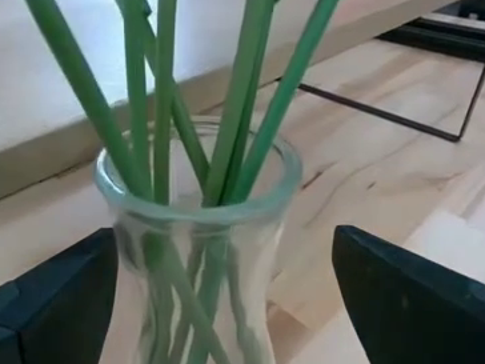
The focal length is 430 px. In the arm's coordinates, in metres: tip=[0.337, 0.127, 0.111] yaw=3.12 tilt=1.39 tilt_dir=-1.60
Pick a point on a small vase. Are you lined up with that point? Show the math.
Small vase: at (197, 252)
Spot straight below the gripper: (230, 246)
Offset right in the image ≈ -0.009 m
Offset up in the image ≈ -0.014 m
Image right, in the arm's axes = (cos(yaw), sin(yaw)) = (cos(3.12), sin(3.12)) = (-1.000, 0.022)
Image up, in the arm's axes = (-sin(yaw), cos(yaw)) = (-0.022, -1.000)
Move = offset right × image right + offset up × image up = -0.009 × (-1.000, 0.022) + (-0.014) × (-0.022, -1.000) = (0.009, 0.014) m
Target = tip + move = (0.337, 0.127) + (0.009, 0.014) = (0.346, 0.141) m
Length of the move = √(0.009² + 0.014²) = 0.017 m
Lined up (within 0.02 m)? 0.017 < 0.02, so yes
